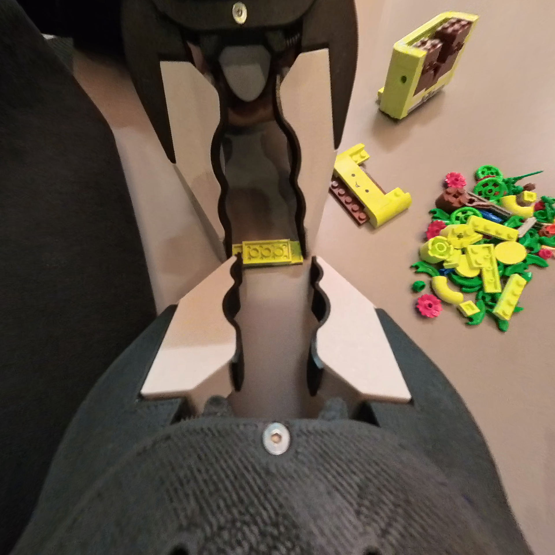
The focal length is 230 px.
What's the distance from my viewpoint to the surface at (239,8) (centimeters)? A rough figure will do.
9 centimeters
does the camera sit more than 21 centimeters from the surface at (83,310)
no
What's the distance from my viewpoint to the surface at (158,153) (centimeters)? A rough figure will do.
19 centimeters
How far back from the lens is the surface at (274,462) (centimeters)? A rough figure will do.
5 centimeters
